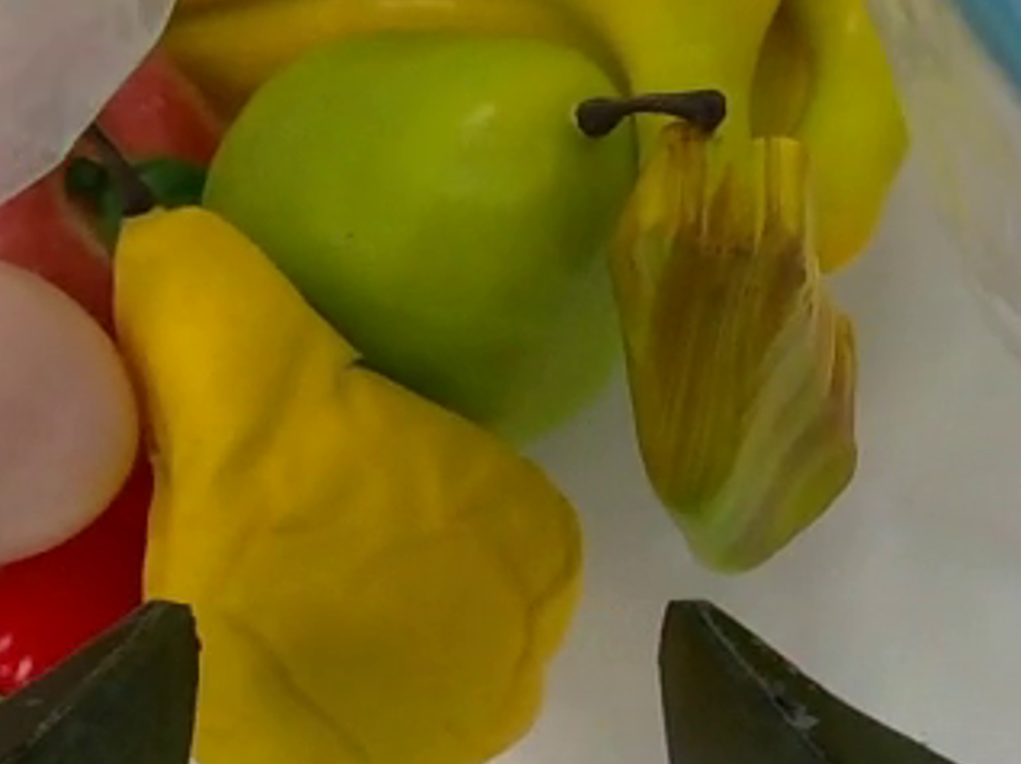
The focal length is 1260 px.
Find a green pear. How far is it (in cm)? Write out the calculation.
Pixel: (425, 210)
Edges: (340, 330), (599, 66)
Span in pixels = √((599 - 340)² + (330 - 66)²) = 370 px
Physical span ≈ 5.3 cm
Distance = focal length × physical span / span in pixels = 1260 × 5.3 / 370 = 18.0 cm
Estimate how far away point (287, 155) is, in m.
0.188
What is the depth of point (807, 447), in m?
0.170
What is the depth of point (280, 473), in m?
0.171
